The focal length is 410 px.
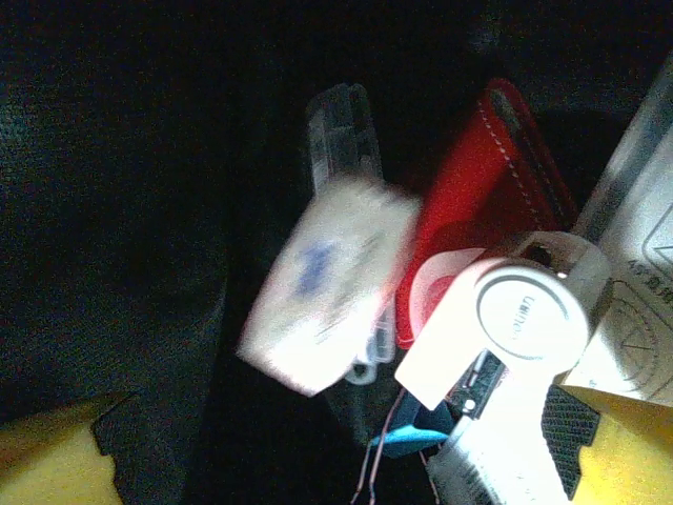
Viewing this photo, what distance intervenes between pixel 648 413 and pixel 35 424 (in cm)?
11.2

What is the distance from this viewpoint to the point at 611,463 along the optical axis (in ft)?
0.237

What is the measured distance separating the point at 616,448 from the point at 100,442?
9.4 centimetres

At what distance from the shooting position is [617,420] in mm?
72

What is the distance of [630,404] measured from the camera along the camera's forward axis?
3.07 inches

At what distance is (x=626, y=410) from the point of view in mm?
75

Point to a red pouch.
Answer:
(473, 200)

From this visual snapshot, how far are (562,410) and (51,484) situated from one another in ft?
0.316

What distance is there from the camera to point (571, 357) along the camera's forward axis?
0.092 metres

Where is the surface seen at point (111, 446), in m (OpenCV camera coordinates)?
(-0.046, 0.039, 0.081)

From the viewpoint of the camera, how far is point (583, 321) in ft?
0.293

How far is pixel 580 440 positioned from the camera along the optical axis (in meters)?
0.081

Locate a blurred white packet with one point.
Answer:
(326, 279)

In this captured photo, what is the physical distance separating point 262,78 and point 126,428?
0.525 feet

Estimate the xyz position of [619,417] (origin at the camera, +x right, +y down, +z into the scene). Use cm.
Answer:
(5.0, 2.9, 7.2)

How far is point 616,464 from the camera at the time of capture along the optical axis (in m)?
0.071
